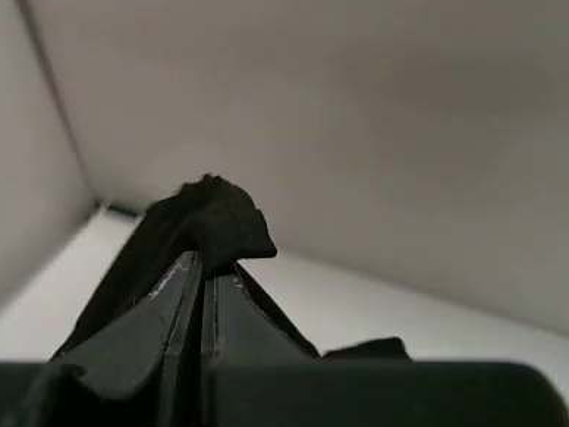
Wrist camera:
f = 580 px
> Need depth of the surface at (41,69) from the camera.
about 80.5 centimetres
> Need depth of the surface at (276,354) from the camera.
about 8.4 centimetres
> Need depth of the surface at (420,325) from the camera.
about 78.6 centimetres
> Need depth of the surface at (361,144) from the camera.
about 68.6 centimetres
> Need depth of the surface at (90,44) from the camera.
about 74.8 centimetres
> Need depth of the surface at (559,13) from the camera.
about 50.5 centimetres
